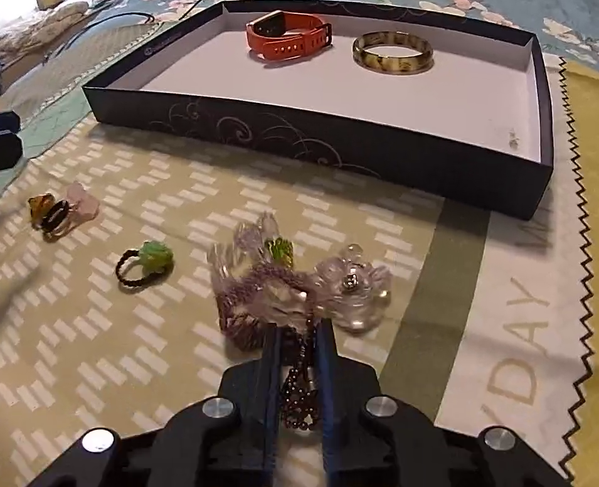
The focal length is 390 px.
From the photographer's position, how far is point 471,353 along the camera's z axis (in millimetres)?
120

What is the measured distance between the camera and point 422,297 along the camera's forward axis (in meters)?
0.14

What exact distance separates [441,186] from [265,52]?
0.18 metres

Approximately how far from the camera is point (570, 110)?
0.678 ft

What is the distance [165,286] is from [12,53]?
225.2 cm

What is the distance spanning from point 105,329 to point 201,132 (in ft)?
0.41

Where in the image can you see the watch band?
[290, 34]

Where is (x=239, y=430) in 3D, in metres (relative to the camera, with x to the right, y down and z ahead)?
(-0.013, 0.040, 0.075)

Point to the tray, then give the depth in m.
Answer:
(324, 132), 0.173 m

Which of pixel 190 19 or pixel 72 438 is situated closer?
pixel 72 438

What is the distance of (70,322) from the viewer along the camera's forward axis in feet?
0.48

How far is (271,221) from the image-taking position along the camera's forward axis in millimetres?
169

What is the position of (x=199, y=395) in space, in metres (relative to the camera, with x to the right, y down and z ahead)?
(-0.034, 0.053, 0.123)

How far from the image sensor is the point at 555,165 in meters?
0.18

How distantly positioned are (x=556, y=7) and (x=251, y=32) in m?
0.89

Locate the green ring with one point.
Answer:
(148, 265)

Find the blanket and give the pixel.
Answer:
(105, 370)

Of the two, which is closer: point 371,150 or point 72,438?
point 72,438

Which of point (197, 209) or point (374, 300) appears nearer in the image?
point (374, 300)

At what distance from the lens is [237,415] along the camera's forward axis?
0.249 feet

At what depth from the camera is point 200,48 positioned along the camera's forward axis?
1.054ft
